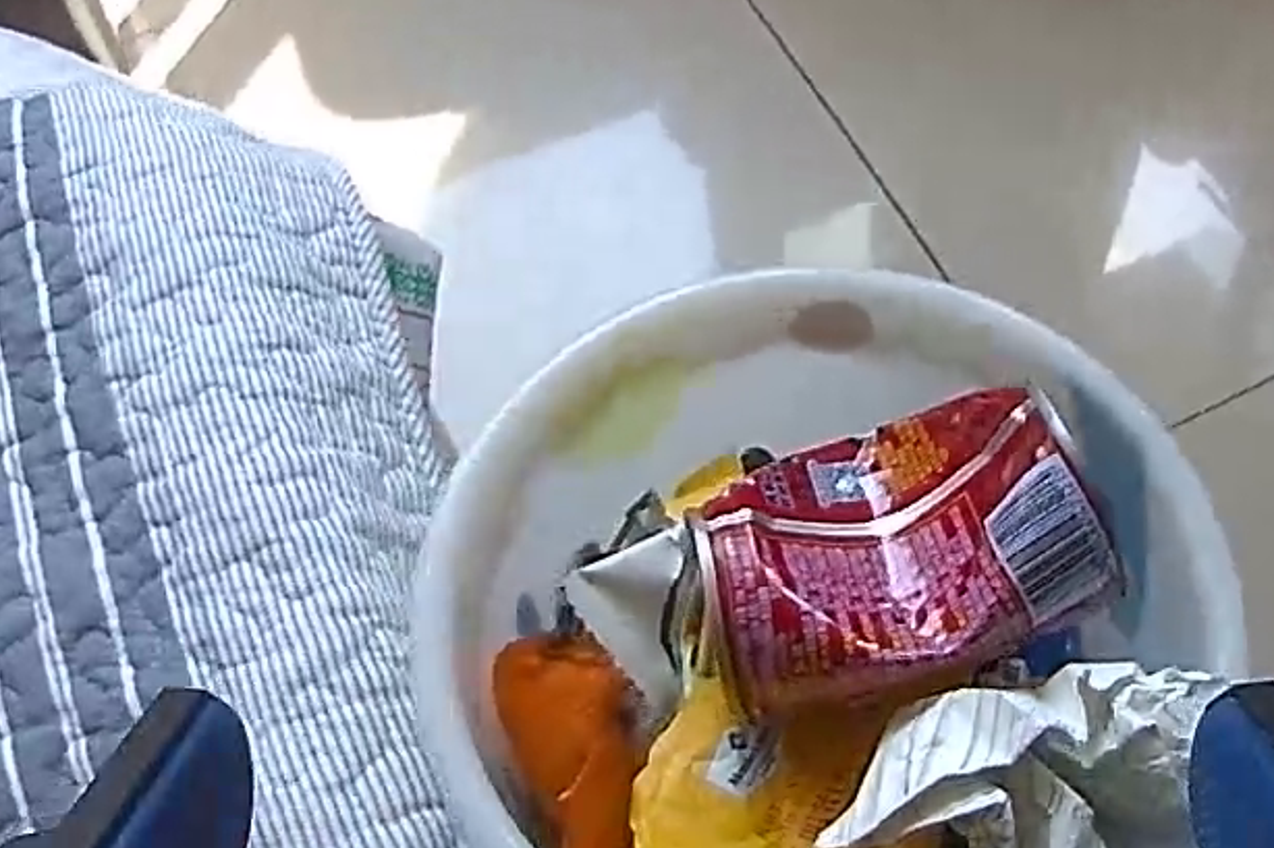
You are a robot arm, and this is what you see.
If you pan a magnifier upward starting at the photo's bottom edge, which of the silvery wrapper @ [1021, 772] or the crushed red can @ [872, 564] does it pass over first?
the silvery wrapper
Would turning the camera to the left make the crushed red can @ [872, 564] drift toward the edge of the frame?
yes
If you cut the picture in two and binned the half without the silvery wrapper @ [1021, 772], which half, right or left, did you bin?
left
